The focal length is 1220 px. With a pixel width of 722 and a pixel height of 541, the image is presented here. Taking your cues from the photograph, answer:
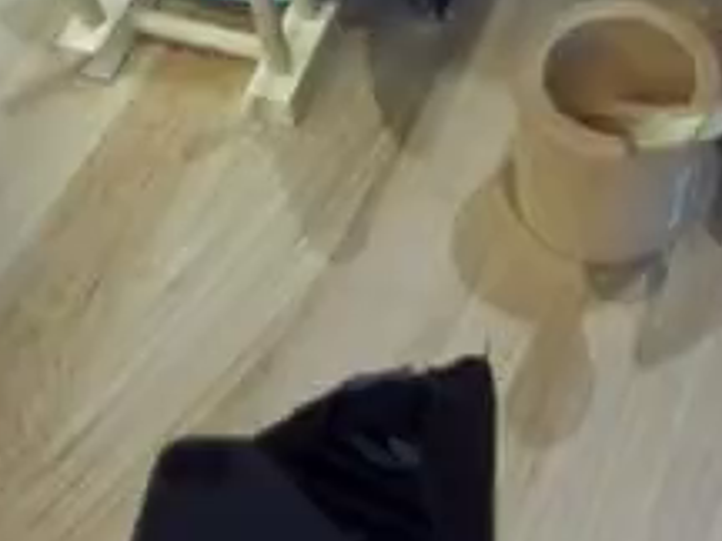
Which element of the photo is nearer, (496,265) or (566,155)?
(566,155)

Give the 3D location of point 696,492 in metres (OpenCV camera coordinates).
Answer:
(0.094, 0.063, 0.333)

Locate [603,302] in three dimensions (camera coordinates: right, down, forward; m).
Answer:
(0.075, 0.010, 0.368)

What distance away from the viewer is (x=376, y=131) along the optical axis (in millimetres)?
410

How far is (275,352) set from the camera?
370 mm

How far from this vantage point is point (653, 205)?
35.0cm

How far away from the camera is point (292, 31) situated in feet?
1.358

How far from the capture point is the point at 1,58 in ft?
1.449

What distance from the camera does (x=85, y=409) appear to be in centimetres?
36.6

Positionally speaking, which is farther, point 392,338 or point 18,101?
point 18,101

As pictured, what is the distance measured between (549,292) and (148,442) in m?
0.127

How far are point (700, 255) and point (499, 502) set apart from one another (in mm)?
104

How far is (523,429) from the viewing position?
1.143 ft

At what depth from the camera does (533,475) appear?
1.118 ft

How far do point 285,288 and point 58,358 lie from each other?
0.230 ft

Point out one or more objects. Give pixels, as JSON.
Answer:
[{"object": "container", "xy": [616, 135]}]

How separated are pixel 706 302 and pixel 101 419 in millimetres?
184

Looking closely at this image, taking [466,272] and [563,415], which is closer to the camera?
[563,415]
